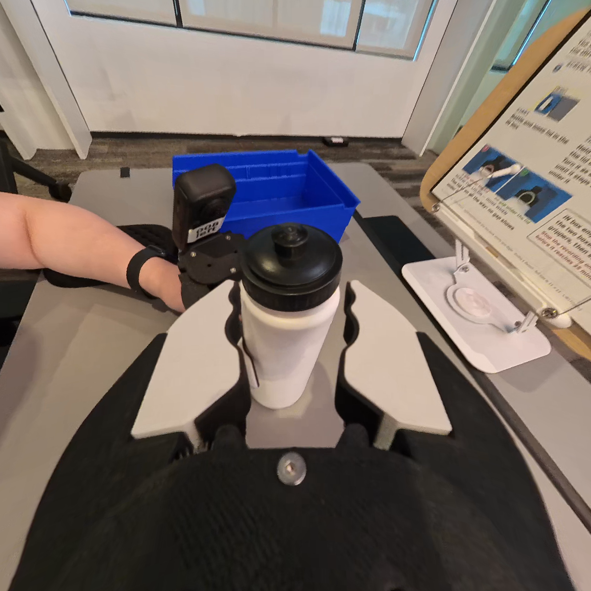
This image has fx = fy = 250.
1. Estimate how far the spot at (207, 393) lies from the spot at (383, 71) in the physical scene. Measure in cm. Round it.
Roughly 352 centimeters.
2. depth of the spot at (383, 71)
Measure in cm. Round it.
255 centimeters, roughly.
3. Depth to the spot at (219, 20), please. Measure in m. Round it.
About 1.98 meters from the camera.
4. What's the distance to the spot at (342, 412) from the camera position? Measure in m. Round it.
About 0.08 meters.
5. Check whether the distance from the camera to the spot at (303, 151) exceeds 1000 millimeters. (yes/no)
Yes.
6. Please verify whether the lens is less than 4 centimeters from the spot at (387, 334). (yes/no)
No.
